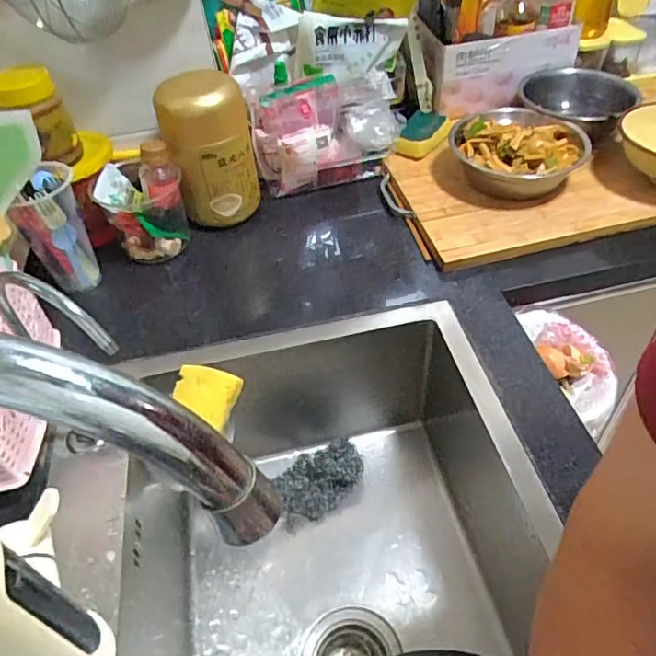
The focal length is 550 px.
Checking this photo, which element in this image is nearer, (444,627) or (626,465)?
(626,465)

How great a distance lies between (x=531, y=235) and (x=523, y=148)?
0.129 m

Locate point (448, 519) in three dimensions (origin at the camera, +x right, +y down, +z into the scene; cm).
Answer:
(15.0, 23.6, 68.8)

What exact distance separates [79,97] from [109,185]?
0.426 ft

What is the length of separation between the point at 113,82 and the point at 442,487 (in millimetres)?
660

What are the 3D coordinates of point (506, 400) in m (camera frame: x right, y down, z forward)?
(0.180, 0.073, 0.553)

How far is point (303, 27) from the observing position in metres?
0.706

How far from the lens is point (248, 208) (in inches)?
29.84

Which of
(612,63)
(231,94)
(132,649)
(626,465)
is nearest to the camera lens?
(626,465)

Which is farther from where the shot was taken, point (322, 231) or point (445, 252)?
point (322, 231)

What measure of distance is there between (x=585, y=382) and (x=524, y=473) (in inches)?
8.25

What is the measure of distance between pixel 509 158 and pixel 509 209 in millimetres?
70

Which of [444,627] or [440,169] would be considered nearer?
[444,627]

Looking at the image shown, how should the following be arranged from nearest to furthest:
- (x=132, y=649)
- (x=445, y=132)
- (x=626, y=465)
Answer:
(x=626, y=465)
(x=132, y=649)
(x=445, y=132)

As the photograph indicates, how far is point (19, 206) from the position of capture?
1.933 ft

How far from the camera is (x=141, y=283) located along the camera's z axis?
736 millimetres

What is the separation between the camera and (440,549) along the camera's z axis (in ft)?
2.171

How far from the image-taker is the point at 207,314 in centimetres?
80.3

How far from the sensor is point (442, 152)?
2.672ft

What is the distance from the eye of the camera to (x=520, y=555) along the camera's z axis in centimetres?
66.2

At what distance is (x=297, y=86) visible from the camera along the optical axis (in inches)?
27.59

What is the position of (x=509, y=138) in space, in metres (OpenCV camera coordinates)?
(0.252, -0.264, 0.746)

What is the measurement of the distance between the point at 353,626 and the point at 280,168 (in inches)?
23.20
